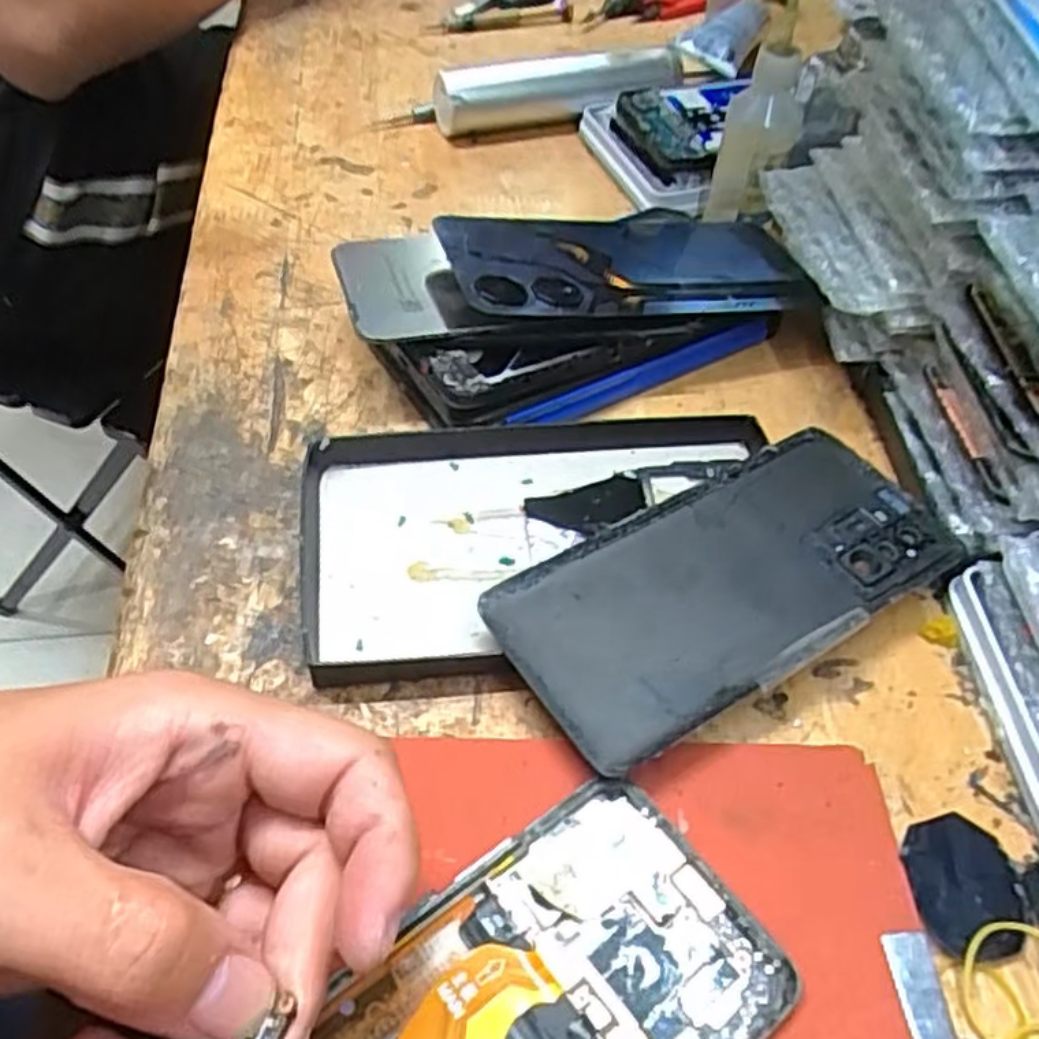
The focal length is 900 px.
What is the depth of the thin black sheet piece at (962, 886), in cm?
24.9
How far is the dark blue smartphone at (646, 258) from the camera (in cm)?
39.2
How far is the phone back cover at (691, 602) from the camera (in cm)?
29.9
